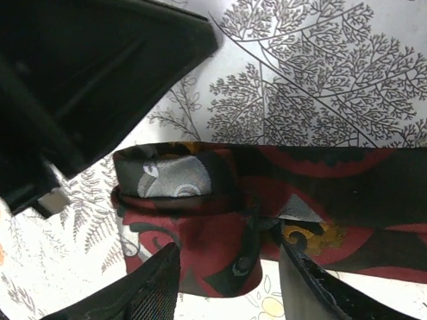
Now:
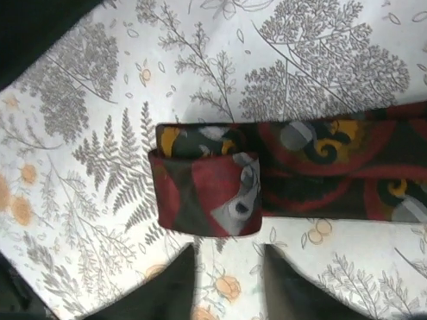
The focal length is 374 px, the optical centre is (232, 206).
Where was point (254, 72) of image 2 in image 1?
[220, 81]
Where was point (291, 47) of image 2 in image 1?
[265, 44]
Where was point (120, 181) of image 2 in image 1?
[86, 219]
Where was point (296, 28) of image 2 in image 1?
[268, 17]
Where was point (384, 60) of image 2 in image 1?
[394, 55]
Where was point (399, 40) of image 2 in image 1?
[416, 23]
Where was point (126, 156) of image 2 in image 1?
[88, 190]
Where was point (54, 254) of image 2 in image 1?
[34, 296]
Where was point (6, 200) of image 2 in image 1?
out of view
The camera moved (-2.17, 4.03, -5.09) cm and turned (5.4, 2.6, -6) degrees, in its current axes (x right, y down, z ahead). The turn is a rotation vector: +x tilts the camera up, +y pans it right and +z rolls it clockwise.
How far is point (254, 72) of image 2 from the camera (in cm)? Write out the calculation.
In image 1: (220, 81)
Lens distortion: small
Corrected for the turn = (220, 81) rotated by (-5.4, -2.6, 6) degrees = (215, 117)
Shift in y = 117 − 72 = 45 px
Pixels from centre = 117 − 206 = -89 px
Depth = (focal length × move down − pixels from centre × move ahead) ÷ shift = (374 × 4.03 − (-89) × (-5.09)) ÷ 45 = (1507.22 − 453.01) ÷ 45 = 1054.21 ÷ 45 = 23.4 cm
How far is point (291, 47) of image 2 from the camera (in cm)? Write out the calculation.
In image 1: (265, 44)
Lens distortion: small
Corrected for the turn = (265, 44) rotated by (-5.4, -2.6, 6) degrees = (261, 88)
Shift in y = 88 − 47 = 41 px
Pixels from centre = 88 − 206 = -118 px
Depth = (focal length × move down − pixels from centre × move ahead) ÷ shift = (374 × 4.03 − (-118) × (-5.09)) ÷ 41 = (1507.22 − 600.62) ÷ 41 = 906.6 ÷ 41 = 22.1 cm
